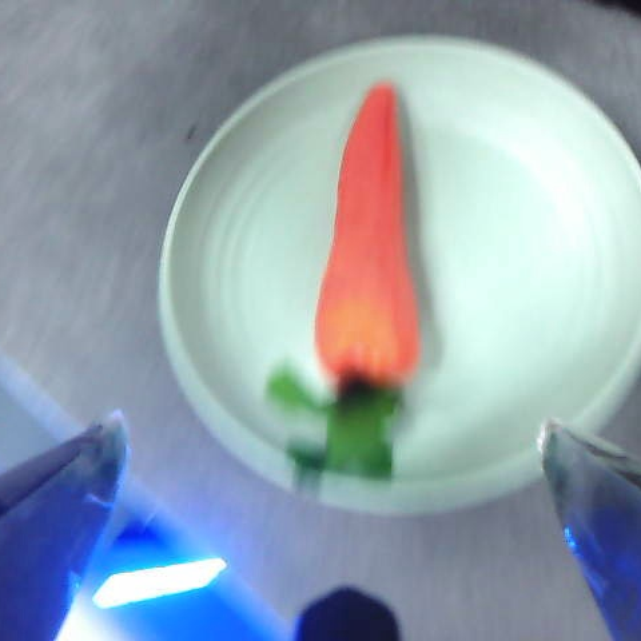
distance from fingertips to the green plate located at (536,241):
16.0 centimeters
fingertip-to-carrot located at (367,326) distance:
9.0 centimeters
